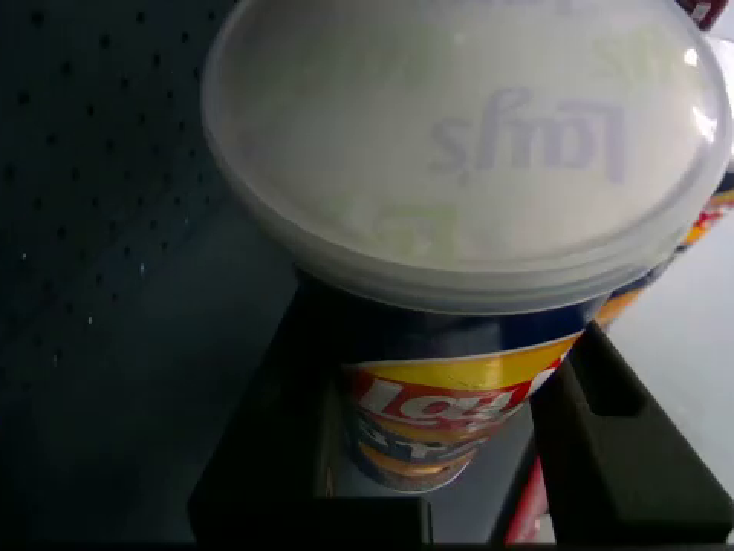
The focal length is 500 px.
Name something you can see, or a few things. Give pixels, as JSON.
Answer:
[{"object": "white lid", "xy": [470, 138]}]

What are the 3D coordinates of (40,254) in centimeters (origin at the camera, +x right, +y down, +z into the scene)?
(-18.0, -1.1, 28.4)

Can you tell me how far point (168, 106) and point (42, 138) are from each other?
79 millimetres

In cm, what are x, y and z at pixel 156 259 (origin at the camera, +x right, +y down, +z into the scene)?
(-14.8, -1.1, 36.0)

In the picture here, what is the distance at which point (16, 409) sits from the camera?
30.8cm

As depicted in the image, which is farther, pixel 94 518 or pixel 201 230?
pixel 201 230

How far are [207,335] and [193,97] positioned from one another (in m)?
0.16

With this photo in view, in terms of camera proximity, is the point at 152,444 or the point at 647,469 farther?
the point at 152,444

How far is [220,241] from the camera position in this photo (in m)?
0.38

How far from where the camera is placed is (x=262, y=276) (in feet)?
1.19

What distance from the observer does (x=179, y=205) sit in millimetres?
360

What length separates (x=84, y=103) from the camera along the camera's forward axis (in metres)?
0.27

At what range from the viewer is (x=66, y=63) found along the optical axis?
252mm

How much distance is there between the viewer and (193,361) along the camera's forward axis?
330mm

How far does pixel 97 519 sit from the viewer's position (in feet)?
0.93

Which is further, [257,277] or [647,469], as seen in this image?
[257,277]

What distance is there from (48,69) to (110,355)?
17.5cm
